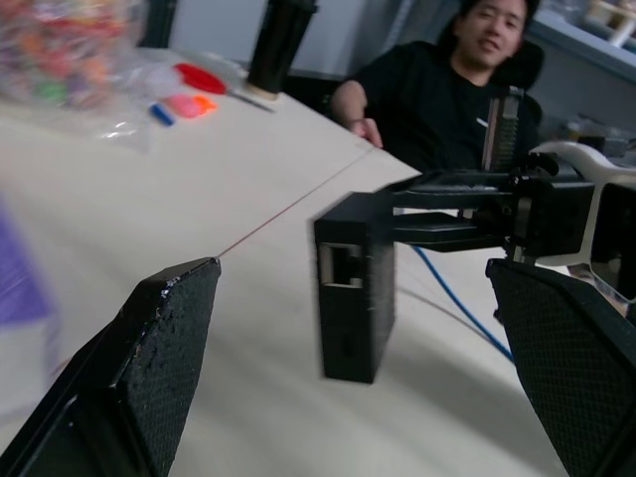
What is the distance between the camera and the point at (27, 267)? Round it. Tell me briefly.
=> 22 cm or so.
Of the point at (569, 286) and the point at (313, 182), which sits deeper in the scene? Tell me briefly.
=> My answer is the point at (313, 182).
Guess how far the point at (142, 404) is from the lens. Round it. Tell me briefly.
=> Roughly 6 cm from the viewpoint.
